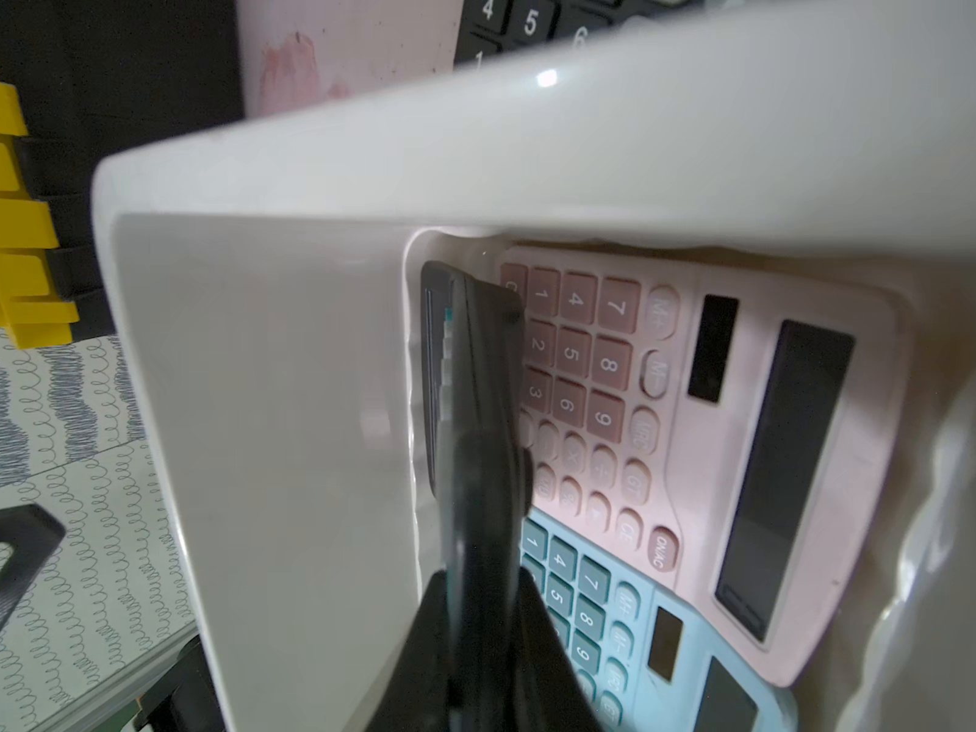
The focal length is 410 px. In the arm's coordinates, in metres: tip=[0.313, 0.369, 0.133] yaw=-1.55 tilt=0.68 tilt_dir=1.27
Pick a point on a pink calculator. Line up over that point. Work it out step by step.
Pink calculator: at (711, 400)
Where the gripper would land: (614, 446)
Gap right in the picture ≈ 0.032 m
Gap up in the picture ≈ 0.026 m
Picture right, in the arm's axes = (cos(yaw), sin(yaw)) = (cos(-1.55), sin(-1.55)) = (0.021, -1.000)
Picture up, in the arm's axes = (-sin(yaw), cos(yaw)) = (1.000, 0.021)
Move = gap right × picture right + gap up × picture up = 0.032 × (0.021, -1.000) + 0.026 × (1.000, 0.021) = (0.027, -0.031) m
Goal = tip + move = (0.313, 0.369) + (0.027, -0.031) = (0.340, 0.338) m
Distance to move = √(0.027² + (-0.031)²) = 0.041 m
Lined up to begin with (within 0.02 m)? 0.041 ≥ 0.02, so no
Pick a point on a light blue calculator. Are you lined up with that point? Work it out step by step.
Light blue calculator: at (662, 677)
Where the gripper would land: (614, 446)
Gap right in the picture ≈ 0.028 m
Gap up in the picture ≈ -0.094 m
Picture right, in the arm's axes = (cos(yaw), sin(yaw)) = (cos(-1.55), sin(-1.55)) = (0.021, -1.000)
Picture up, in the arm's axes = (-sin(yaw), cos(yaw)) = (1.000, 0.021)
Move = gap right × picture right + gap up × picture up = 0.028 × (0.021, -1.000) + (-0.094) × (1.000, 0.021) = (-0.093, -0.030) m
Goal = tip + move = (0.313, 0.369) + (-0.093, -0.030) = (0.220, 0.339) m
Distance to move = √((-0.093)² + (-0.030)²) = 0.098 m
Lined up (within 0.02 m)? 0.098 ≥ 0.02, so no
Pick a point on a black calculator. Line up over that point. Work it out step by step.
Black calculator: at (504, 26)
Where the gripper would land: (614, 446)
Gap right in the picture ≈ -0.057 m
Gap up in the picture ≈ 0.147 m
Picture right, in the arm's axes = (cos(yaw), sin(yaw)) = (cos(-1.55), sin(-1.55)) = (0.021, -1.000)
Picture up, in the arm's axes = (-sin(yaw), cos(yaw)) = (1.000, 0.021)
Move = gap right × picture right + gap up × picture up = -0.057 × (0.021, -1.000) + 0.147 × (1.000, 0.021) = (0.146, 0.060) m
Goal = tip + move = (0.313, 0.369) + (0.146, 0.060) = (0.459, 0.429) m
Distance to move = √(0.146² + 0.060²) = 0.158 m
Lined up to begin with (within 0.02 m)? 0.158 ≥ 0.02, so no
